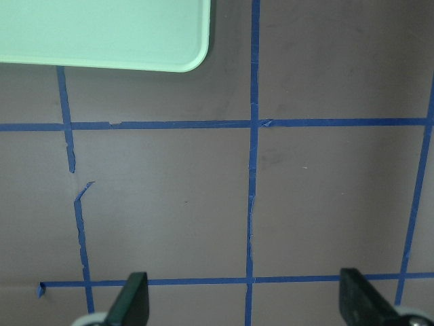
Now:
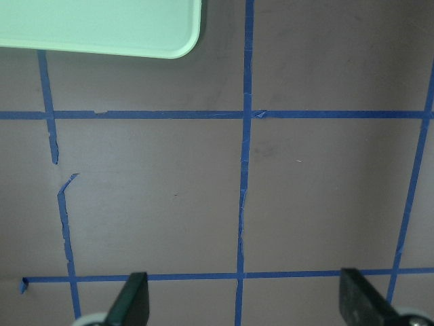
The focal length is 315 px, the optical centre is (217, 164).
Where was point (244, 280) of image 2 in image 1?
[253, 284]
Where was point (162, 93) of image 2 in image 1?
[173, 104]
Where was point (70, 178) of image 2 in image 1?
[86, 186]
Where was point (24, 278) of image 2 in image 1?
[41, 283]
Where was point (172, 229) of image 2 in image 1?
[183, 235]
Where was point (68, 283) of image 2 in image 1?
[83, 288]
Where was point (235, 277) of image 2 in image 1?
[245, 282]
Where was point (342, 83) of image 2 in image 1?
[345, 93]
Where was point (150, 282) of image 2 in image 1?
[161, 286]
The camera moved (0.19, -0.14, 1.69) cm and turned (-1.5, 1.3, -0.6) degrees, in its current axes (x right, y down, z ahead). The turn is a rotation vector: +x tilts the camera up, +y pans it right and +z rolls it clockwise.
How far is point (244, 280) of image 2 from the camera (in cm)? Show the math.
Same point in image 1: (253, 284)
Lens distortion: small
Without the rotation = (253, 284) rotated by (1.5, -1.3, 0.6) degrees = (244, 275)
Disparity in y = 275 − 280 = -5 px, too small to triangulate
Depth by eye ≈ 47.5 cm
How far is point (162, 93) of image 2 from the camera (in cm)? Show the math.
Same point in image 1: (173, 104)
Lens distortion: small
Without the rotation = (173, 104) rotated by (1.5, -1.3, 0.6) degrees = (166, 95)
Disparity in x = 166 − 162 = 4 px, too small to triangulate
Depth by eye ≈ 38.7 cm
